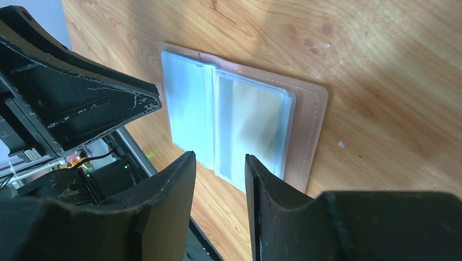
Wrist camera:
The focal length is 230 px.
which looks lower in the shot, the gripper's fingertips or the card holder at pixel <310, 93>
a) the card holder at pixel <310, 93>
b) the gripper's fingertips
b
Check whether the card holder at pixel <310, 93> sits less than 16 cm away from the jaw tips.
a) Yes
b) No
a
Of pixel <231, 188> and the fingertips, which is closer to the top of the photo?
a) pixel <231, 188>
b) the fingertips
b
